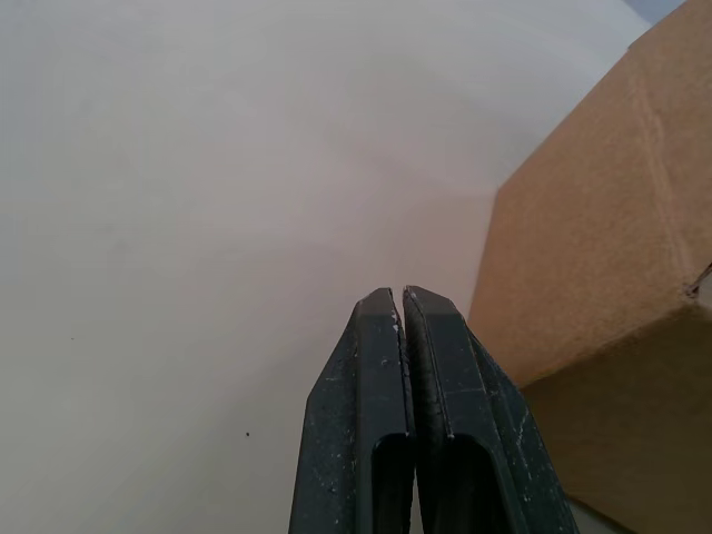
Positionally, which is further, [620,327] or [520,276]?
[520,276]

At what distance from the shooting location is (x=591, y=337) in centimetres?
7.3

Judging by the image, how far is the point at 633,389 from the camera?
72mm

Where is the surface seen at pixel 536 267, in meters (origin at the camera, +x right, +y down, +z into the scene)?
(0.044, 0.000, 0.108)

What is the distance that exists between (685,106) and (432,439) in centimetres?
8.7

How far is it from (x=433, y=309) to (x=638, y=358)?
0.032 m

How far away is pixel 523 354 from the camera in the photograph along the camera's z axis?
89mm

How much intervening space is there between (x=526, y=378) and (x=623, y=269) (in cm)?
2.6

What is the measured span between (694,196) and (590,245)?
0.021 m

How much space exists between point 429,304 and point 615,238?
0.124 ft

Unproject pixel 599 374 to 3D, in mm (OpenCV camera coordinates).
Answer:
(40, 18, 73)

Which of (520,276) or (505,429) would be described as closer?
(505,429)

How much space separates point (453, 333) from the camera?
0.235ft

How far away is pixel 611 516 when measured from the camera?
104mm

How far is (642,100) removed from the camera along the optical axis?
0.106m

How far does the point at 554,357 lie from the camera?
79 millimetres

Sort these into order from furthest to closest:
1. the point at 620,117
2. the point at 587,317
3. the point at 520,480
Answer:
the point at 620,117, the point at 587,317, the point at 520,480

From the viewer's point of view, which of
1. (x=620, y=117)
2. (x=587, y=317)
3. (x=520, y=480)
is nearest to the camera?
(x=520, y=480)

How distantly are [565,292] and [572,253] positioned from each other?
11 mm

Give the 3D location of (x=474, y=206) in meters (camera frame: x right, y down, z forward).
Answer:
(0.044, -0.022, 0.163)

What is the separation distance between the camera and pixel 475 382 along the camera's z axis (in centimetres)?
6.4

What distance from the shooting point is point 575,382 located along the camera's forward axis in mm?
76

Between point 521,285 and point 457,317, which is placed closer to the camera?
point 457,317
